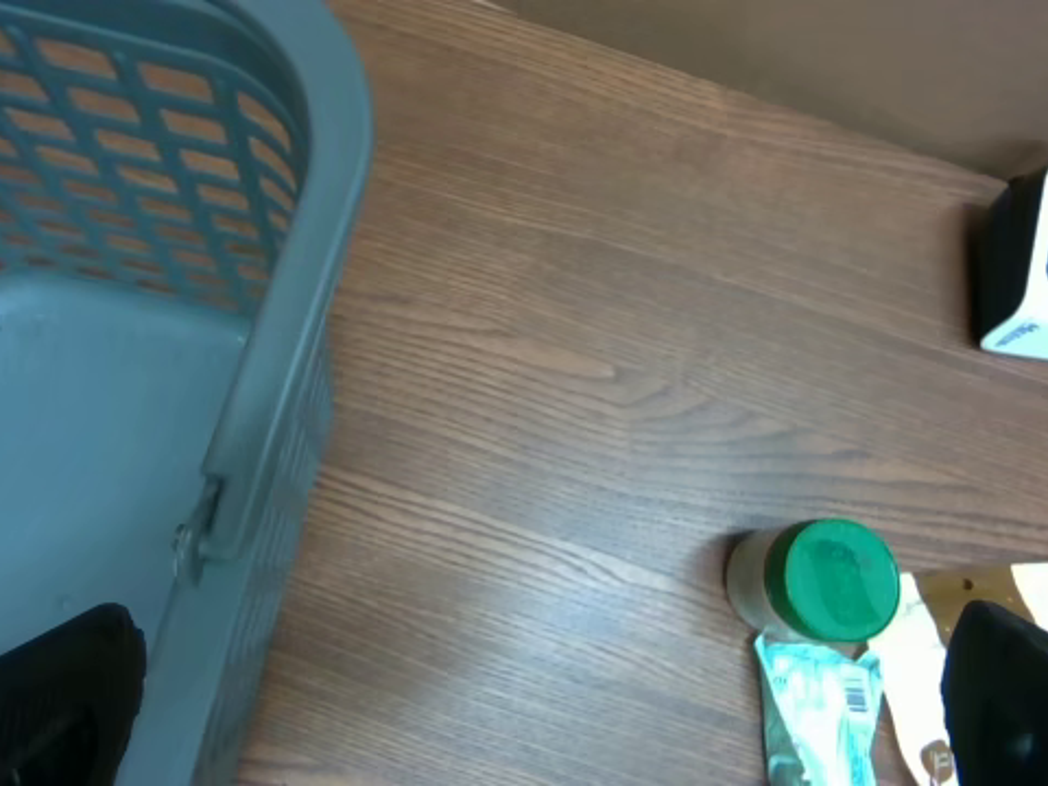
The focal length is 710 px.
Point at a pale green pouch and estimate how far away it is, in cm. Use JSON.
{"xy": [819, 686], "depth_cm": 42.0}
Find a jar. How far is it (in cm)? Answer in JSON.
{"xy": [811, 570], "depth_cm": 37.6}
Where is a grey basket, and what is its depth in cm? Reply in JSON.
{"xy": [84, 241], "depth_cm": 38.0}
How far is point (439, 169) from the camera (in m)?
0.51
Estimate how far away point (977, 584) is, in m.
0.46
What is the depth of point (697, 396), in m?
0.49
